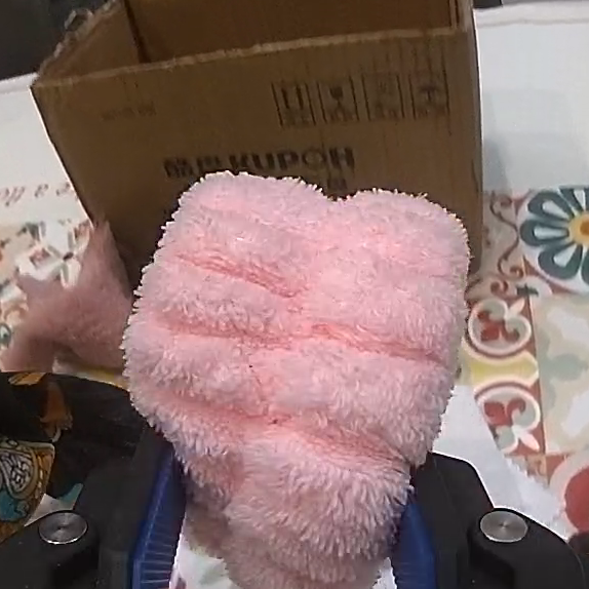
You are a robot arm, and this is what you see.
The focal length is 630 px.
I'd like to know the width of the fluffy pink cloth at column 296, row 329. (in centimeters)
roughly 5.1 cm
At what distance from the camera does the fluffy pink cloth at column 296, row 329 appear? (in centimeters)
It's 9.4 cm away.
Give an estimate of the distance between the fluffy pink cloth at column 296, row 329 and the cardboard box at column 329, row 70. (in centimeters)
Best guess: 20.3 cm.
